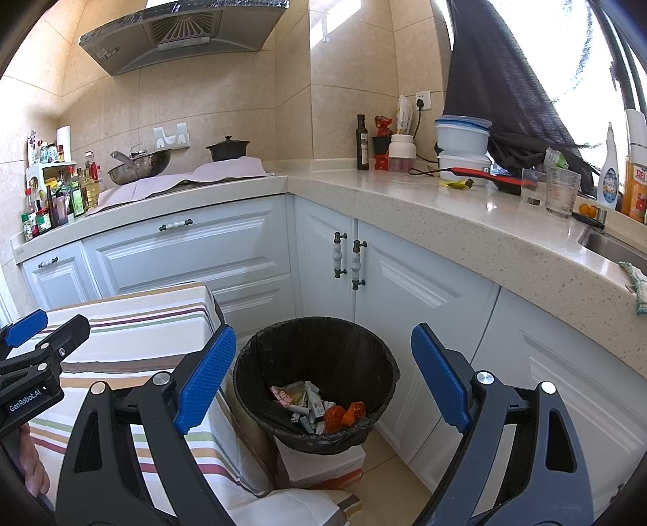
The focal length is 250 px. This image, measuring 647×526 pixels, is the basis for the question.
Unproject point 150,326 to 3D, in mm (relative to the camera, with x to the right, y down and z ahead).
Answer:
(-315, 118, 360)

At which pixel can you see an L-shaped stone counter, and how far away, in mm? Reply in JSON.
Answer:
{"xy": [465, 218], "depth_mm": 257}

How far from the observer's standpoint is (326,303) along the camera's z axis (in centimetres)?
79.1

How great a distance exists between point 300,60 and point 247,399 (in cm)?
117.5

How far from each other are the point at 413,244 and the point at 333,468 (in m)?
0.50

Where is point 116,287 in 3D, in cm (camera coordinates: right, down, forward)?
(-75.5, 9.7, 66.9)

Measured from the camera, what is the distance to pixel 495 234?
22.3 cm

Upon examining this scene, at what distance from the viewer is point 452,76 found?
2.265ft

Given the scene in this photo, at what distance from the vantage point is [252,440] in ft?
1.27

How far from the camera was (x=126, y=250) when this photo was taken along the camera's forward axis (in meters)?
0.65

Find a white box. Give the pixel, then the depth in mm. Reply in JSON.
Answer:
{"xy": [324, 461], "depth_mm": 423}

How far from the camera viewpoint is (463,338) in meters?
0.33

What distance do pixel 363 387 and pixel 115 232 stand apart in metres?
0.86

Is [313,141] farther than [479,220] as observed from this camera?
Yes

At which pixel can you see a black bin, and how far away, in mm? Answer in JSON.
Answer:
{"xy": [376, 372], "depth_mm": 419}

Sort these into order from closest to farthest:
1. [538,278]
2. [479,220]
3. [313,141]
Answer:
[538,278] → [479,220] → [313,141]

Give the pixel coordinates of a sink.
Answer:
(615, 247)

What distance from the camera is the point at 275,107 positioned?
1.18 m

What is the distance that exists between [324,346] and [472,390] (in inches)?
18.11

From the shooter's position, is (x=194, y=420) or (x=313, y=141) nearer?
(x=194, y=420)

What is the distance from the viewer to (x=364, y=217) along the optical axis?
0.46 meters
